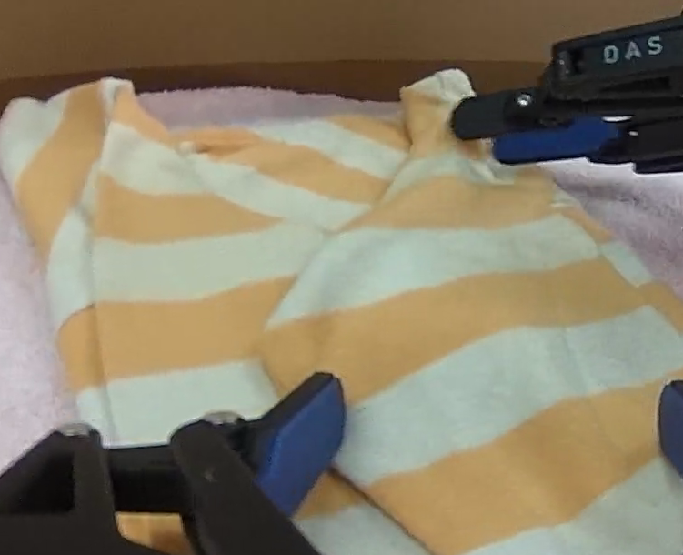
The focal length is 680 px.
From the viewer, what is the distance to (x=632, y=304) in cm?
20.8

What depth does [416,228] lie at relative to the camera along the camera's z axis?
215 millimetres

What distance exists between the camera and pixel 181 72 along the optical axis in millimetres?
314

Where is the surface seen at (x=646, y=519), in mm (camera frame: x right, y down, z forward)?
(66, 57, 137)

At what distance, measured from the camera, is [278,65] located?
332 millimetres

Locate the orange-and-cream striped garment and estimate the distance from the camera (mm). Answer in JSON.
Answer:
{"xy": [486, 313], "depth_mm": 184}

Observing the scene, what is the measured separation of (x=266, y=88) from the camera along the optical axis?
33.5cm

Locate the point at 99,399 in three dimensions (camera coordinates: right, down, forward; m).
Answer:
(-0.063, 0.031, 0.164)

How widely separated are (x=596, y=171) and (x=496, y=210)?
9.3 centimetres

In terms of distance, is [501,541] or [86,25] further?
[86,25]

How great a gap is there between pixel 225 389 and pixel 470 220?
105 millimetres

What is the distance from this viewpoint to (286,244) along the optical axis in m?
0.215

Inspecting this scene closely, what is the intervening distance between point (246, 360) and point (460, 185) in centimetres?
10.9

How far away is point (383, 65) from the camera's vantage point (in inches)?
14.06

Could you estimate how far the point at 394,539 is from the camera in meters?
0.137

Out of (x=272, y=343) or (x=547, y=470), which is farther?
(x=272, y=343)

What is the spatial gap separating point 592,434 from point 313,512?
70 millimetres

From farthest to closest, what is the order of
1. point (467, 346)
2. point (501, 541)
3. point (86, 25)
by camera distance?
point (86, 25), point (467, 346), point (501, 541)
